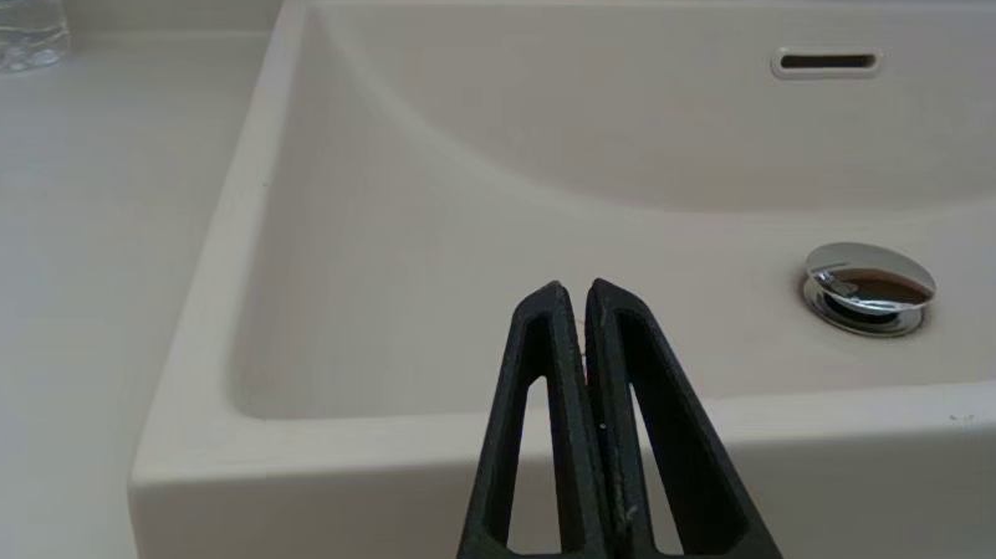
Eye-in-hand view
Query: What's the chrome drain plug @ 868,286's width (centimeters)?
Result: 6 cm
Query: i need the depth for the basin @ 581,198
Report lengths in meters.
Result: 0.47 m
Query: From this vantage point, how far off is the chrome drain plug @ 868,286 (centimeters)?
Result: 42 cm
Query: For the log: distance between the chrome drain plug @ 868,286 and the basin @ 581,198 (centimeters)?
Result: 16 cm
